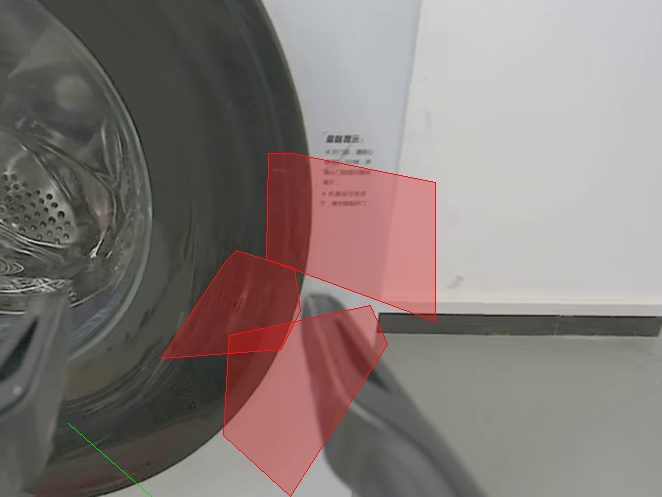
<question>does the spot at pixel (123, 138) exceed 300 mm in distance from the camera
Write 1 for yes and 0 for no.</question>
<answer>1</answer>
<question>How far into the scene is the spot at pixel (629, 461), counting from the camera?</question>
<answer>896 mm</answer>
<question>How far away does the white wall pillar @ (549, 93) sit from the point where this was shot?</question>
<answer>985 mm</answer>
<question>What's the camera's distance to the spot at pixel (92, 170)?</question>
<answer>399 mm</answer>
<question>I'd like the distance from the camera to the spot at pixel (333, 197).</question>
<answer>391 mm</answer>
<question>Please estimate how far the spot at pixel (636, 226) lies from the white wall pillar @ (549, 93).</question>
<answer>280 mm</answer>
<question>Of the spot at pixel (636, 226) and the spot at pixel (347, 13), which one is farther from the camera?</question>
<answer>the spot at pixel (636, 226)</answer>
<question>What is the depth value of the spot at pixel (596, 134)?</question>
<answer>1021 mm</answer>
